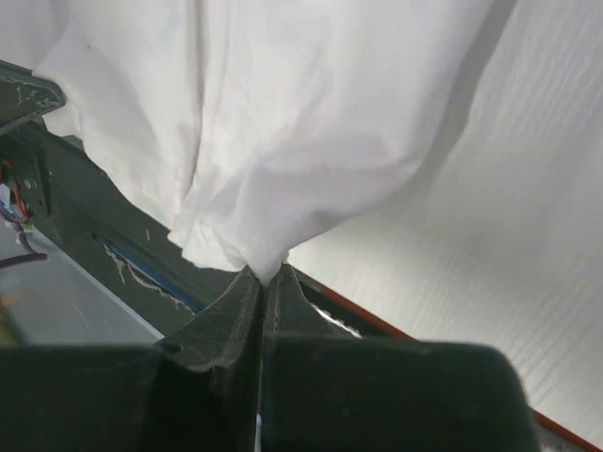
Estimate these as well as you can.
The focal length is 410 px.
(1) What's the depth of the surface at 453,252 in this frame?
Solution: roughly 15.6 cm
(2) What's the range from the camera to the white t-shirt near 279,103?
Solution: roughly 16.6 cm
(3) In this picture, how far from the camera is the ribbed white table near 580,234?
Solution: roughly 12.9 cm
(4) Check whether the scuffed black rail near 96,230 lies at a greater depth than the surface at 568,75. True or false?
Solution: true
(5) The surface at 350,282 vs the surface at 447,84: is the first one nearer the camera? True or false?
Solution: false
(6) Which of these is closer to the viewer: the surface at 84,312 or the surface at 287,111?
Solution: the surface at 287,111
(7) Can you tell how far the surface at 437,336 is from the camera?
Solution: roughly 17.4 cm
